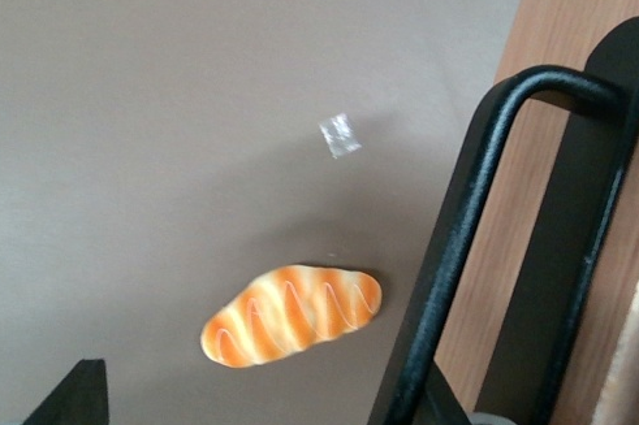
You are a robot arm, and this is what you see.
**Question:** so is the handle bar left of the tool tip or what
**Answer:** no

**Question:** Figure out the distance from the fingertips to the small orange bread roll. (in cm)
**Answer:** 19.9 cm

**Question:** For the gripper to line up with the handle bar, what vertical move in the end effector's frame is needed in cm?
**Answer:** 4.6 cm up

